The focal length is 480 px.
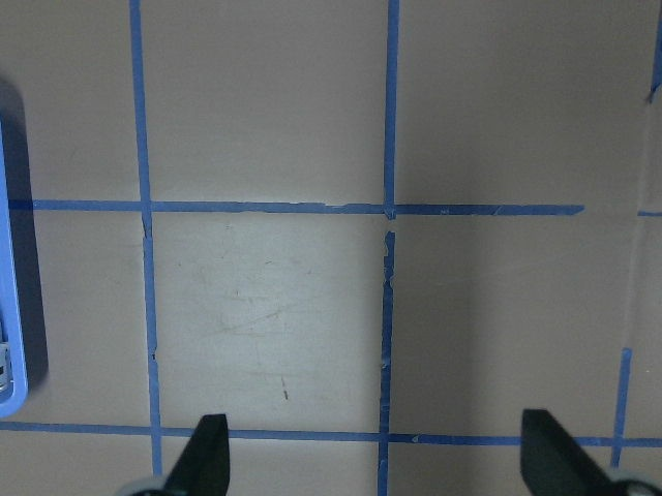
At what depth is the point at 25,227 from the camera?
18.93 inches

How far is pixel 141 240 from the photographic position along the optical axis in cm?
47.9

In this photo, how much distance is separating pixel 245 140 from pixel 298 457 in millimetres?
333

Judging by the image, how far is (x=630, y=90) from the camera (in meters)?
0.443

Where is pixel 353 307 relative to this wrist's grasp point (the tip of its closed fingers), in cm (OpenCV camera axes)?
(0.7, 0.1, 32.3)

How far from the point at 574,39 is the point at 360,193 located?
24.0cm

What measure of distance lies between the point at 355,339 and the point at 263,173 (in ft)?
0.624

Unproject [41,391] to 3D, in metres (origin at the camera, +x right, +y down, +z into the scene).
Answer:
(-0.310, 0.150, 0.508)

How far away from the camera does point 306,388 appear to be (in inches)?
19.58

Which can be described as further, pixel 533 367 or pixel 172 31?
pixel 533 367

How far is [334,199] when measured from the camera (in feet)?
1.532

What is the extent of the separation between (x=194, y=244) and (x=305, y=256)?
111 millimetres

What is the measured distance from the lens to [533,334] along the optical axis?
0.481 meters

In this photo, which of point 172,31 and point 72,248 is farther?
point 72,248

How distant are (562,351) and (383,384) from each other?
7.21 inches

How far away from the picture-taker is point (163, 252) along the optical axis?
48.0 centimetres

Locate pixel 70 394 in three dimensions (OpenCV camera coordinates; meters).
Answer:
(-0.279, 0.153, 0.507)

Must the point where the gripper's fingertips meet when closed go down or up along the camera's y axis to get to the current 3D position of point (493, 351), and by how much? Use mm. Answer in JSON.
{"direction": "down", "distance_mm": 46}

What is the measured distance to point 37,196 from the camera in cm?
47.6

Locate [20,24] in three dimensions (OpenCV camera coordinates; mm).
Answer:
(-297, -214, 451)

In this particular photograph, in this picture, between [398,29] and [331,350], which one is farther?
[331,350]

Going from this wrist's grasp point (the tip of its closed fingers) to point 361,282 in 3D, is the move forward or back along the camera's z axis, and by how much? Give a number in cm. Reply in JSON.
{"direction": "forward", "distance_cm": 31.8}

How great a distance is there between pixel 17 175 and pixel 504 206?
47.9 cm

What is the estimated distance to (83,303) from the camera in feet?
1.612

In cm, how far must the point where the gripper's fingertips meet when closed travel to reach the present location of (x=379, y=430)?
36.8
